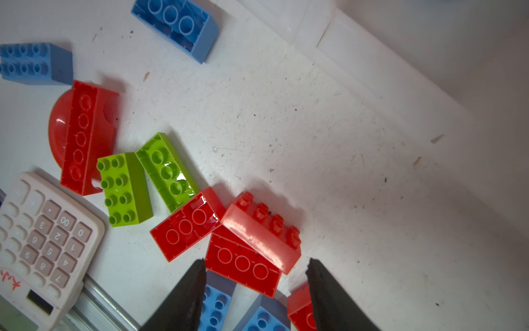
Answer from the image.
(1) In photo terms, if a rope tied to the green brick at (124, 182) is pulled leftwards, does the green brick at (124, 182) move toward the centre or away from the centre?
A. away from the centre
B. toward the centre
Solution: A
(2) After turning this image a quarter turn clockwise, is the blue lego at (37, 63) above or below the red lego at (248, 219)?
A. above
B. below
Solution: A
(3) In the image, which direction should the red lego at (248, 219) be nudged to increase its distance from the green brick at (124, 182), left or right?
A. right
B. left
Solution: A
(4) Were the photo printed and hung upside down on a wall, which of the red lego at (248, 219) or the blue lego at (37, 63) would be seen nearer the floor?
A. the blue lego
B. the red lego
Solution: A
